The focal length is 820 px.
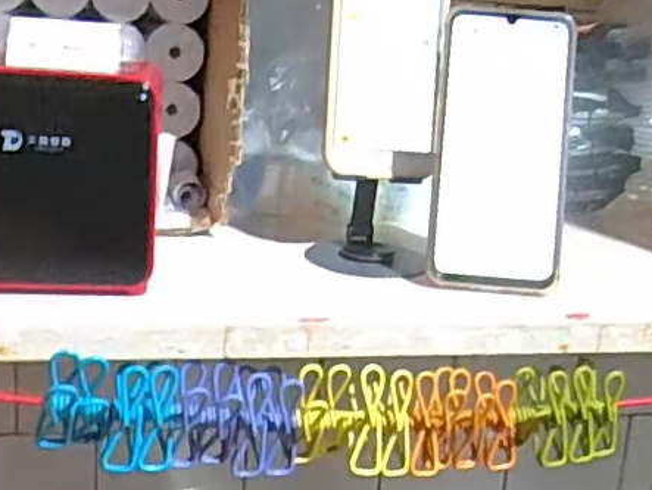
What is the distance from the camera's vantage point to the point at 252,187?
655 millimetres

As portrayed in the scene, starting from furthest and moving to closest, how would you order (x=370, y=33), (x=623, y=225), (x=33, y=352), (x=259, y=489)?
(x=259, y=489) > (x=623, y=225) > (x=370, y=33) > (x=33, y=352)

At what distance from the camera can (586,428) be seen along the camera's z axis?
45.9 centimetres

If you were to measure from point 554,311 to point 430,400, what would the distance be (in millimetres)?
92

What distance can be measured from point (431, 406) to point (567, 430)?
0.081 metres

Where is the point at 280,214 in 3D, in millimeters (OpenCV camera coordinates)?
(-36, -25, 650)

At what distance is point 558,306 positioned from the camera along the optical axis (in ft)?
1.563

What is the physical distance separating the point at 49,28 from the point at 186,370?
0.640 feet

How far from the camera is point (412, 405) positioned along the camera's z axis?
17.22 inches

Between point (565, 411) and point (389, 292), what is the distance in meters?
0.118

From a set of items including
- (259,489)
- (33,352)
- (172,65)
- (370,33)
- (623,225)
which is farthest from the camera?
(259,489)

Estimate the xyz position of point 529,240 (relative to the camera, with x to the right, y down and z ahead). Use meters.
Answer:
(0.124, -0.003, 0.498)

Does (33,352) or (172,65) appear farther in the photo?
(172,65)

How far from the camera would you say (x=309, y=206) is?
25.42 inches

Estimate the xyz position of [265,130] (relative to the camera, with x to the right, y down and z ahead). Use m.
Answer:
(-0.050, -0.096, 0.683)

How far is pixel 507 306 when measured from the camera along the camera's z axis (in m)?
0.475

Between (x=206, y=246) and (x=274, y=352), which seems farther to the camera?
(x=206, y=246)

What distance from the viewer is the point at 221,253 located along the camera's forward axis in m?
0.534

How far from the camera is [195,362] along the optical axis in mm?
415

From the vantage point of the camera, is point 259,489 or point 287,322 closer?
point 287,322

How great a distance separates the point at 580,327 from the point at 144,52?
39.3 centimetres

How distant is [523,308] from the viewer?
474 millimetres

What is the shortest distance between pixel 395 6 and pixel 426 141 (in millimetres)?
89
